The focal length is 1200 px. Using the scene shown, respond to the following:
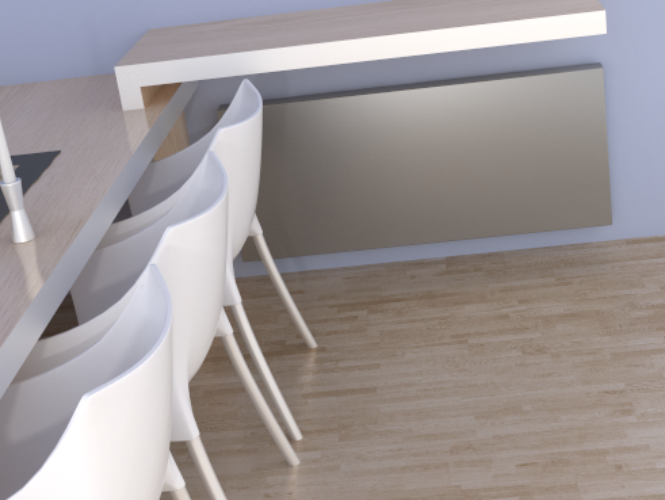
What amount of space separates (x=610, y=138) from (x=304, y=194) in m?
0.96

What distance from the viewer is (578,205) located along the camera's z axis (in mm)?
3664

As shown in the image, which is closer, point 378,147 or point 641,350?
point 641,350

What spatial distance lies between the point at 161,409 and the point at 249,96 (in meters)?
1.39

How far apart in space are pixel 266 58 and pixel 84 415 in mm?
1716

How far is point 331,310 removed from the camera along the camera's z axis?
3.59 m

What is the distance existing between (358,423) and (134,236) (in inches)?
29.8

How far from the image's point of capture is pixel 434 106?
357 cm

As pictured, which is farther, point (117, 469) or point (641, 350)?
point (641, 350)

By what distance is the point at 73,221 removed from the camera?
2.46 m

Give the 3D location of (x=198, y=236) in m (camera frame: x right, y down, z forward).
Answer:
(-0.25, -0.03, 2.22)

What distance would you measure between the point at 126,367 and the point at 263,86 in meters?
1.74

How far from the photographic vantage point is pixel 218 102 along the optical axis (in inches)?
145

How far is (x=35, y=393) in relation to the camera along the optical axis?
2.10 metres

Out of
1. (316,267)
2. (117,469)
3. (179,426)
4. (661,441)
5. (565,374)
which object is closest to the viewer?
(117,469)

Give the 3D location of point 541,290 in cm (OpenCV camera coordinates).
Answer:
(61, 12, 352)

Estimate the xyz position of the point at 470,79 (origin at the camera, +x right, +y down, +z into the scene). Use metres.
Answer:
(0.41, -0.51, 3.57)

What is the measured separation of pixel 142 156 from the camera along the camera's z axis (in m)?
2.94

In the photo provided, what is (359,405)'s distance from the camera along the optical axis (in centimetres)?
305

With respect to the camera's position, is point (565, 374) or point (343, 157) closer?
point (565, 374)

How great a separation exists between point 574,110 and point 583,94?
5cm

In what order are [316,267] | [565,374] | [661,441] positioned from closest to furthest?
[661,441]
[565,374]
[316,267]

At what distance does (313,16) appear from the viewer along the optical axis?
136 inches
